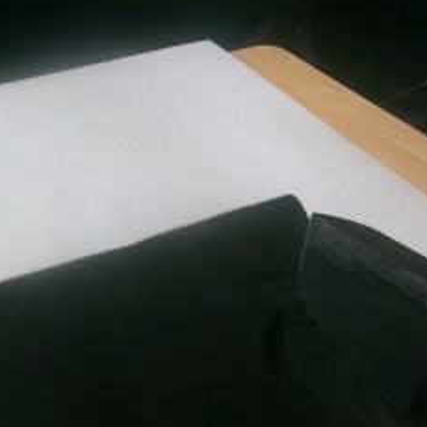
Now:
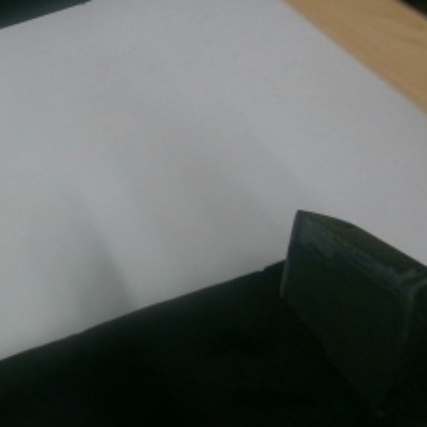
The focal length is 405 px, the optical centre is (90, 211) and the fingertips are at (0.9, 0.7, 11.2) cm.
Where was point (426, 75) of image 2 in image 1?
[346, 119]
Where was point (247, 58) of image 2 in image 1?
[227, 100]
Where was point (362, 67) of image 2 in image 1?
[304, 109]
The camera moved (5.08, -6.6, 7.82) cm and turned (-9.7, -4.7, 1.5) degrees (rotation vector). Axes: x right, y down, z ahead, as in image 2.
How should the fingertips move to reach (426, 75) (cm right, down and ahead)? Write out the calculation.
Same point in image 1: (346, 119)
Lens distortion: small
With the camera's turn undone = (346, 119) rotated by (9.7, 4.7, -1.5) degrees = (409, 27)
Disparity in y = 27 - 75 = -48 px
Pixels from centre = 27 - 211 = -184 px
Depth = (focal length * move down - pixels from centre * move ahead) / disparity = (405 * (-6.6) - (-184) * 7.82) / (-48) = (-2673 - (-1438.88)) / (-48) = -1234.12 / (-48) = 25.7 cm
Right of the camera: about 21.6 cm
Down from the camera: about -8.7 cm
From the fingertips = (right, down, depth) - fingertips = (21.6, -8.7, 25.7) - (0.9, 0.7, 11.2) = (20.7, -9.4, 14.5) cm
Would closing now pinch that exact spot? no
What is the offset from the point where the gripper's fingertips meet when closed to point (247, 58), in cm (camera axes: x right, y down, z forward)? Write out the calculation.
Same point in image 1: (227, 100)
Lens distortion: small
With the camera's turn undone = (227, 100) rotated by (9.7, 4.7, -1.5) degrees = (272, 12)
Disparity in y = 12 - 58 = -46 px
Pixels from centre = 12 - 211 = -199 px
Depth = (focal length * move down - pixels from centre * move ahead) / disparity = (405 * (-6.6) - (-199) * 7.82) / (-46) = (-2673 - (-1556.18)) / (-46) = -1116.82 / (-46) = 24.3 cm
Right of the camera = (x - centre x) * depth / focal length = (247 - 90) * 24.3 / 405 = 9.4 cm
Down from the camera = (y - centre y) * depth / focal length = (58 - 211) * 24.3 / 405 = -9.2 cm
From the fingertips = (right, down, depth) - fingertips = (9.4, -9.2, 24.3) - (0.9, 0.7, 11.2) = (8.5, -9.9, 13.1) cm
Would closing now pinch that exact spot? no
